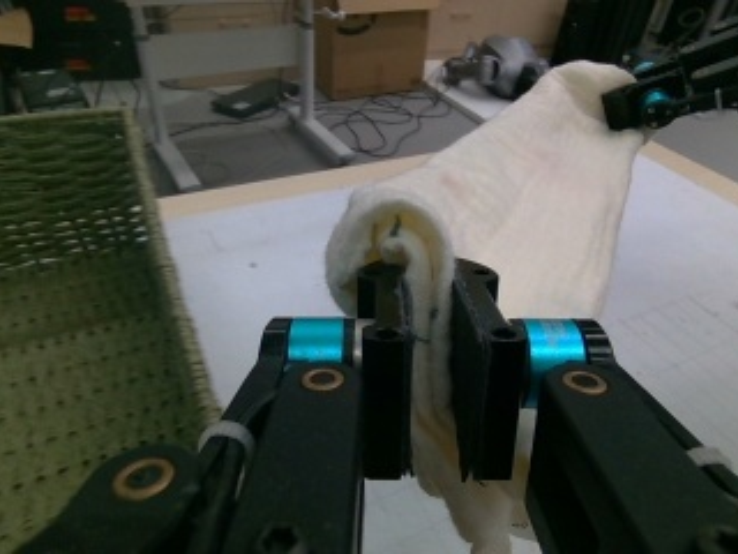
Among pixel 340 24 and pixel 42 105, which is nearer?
pixel 42 105

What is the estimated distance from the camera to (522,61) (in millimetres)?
2414

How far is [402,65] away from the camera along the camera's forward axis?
251.9cm

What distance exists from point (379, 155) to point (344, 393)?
2.042 m

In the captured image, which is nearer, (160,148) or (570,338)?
(570,338)

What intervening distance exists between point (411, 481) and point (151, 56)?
1849mm

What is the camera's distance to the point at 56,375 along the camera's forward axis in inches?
12.00

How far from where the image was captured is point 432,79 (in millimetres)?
2665

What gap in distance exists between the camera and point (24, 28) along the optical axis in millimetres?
2149

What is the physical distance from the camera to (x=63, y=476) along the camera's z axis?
0.843 ft

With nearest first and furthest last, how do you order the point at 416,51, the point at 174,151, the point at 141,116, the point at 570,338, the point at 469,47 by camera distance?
the point at 570,338 < the point at 174,151 < the point at 141,116 < the point at 416,51 < the point at 469,47

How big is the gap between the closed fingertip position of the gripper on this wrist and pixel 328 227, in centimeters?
35.8

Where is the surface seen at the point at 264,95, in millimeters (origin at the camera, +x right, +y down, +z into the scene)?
(-486, -840, 2324)

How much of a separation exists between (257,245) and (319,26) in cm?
219.8

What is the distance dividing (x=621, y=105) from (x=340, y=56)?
2291mm

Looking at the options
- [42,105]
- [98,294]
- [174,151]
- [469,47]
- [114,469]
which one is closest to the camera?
[114,469]

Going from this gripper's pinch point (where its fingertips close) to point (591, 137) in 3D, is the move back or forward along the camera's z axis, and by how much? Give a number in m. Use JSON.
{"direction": "forward", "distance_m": 0.150}

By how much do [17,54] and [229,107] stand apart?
88.5 cm

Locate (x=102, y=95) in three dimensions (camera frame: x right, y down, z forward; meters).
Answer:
(-1.236, -0.841, 2.322)

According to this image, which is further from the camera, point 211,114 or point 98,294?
point 211,114

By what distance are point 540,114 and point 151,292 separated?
0.287 meters

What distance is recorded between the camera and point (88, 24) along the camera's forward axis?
7.561 ft

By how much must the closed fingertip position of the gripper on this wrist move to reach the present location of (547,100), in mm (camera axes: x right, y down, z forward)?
(86, -103, 156)

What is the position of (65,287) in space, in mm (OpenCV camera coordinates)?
(-221, 8, 364)

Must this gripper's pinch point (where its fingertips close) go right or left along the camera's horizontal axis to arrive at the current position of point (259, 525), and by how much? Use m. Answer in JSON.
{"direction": "left", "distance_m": 0.021}

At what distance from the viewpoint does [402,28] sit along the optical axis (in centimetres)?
239.7

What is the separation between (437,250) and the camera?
0.349 ft
